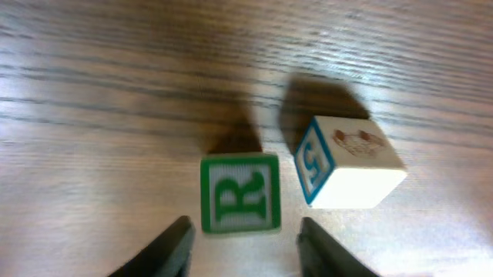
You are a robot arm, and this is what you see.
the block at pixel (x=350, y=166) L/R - Right
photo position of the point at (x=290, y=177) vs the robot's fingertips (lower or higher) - Higher
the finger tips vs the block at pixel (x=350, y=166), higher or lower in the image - Lower
